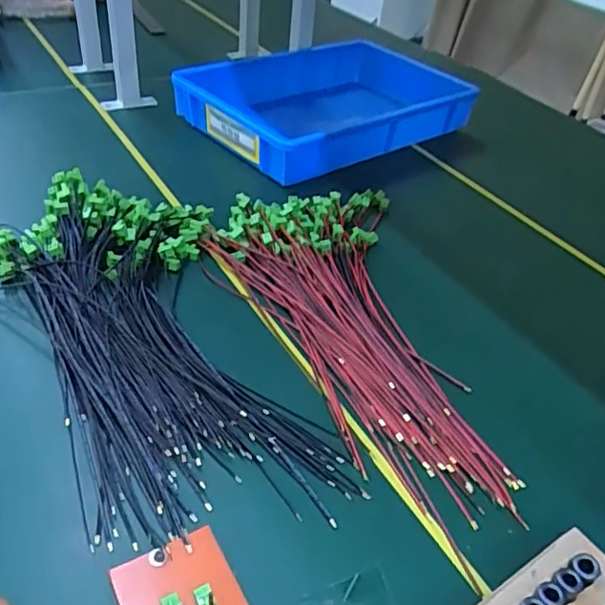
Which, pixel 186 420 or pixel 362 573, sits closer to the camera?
pixel 362 573

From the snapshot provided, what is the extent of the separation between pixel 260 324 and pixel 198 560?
0.245 metres

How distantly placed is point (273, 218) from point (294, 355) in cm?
21.0

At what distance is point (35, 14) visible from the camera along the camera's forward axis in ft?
3.508

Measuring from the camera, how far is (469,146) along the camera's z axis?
1.042 meters

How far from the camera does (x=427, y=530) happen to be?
0.442 m

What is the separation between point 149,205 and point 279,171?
0.687 feet

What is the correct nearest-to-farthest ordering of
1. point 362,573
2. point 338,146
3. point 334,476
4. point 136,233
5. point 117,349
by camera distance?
point 362,573 → point 334,476 → point 117,349 → point 136,233 → point 338,146

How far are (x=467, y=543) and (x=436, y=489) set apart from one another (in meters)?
0.048

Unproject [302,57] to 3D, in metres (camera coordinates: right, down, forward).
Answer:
(-0.001, -0.433, 1.050)

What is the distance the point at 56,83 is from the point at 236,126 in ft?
0.975

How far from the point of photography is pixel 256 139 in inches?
31.50

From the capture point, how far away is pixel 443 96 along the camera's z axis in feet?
3.105

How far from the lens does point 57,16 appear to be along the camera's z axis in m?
1.134

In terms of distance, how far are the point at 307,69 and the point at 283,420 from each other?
30.39 inches

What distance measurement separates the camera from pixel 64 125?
2.658 feet

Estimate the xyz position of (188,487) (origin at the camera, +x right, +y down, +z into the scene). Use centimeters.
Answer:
(-8.6, 14.0, 44.8)

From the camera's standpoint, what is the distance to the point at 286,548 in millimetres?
425

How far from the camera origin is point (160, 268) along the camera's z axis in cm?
63.9

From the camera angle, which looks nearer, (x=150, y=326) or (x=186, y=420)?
(x=186, y=420)

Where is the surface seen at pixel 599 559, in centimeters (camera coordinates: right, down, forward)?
(20.5, 17.8, 41.0)

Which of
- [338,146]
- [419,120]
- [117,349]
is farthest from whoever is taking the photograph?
[419,120]

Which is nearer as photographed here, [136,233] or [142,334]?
[142,334]
